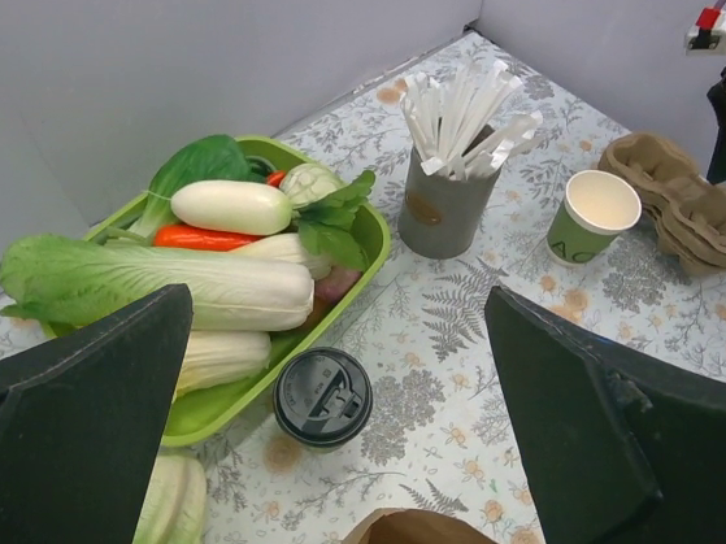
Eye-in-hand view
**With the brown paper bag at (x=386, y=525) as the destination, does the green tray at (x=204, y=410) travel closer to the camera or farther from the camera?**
closer

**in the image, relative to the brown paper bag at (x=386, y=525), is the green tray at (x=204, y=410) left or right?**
left

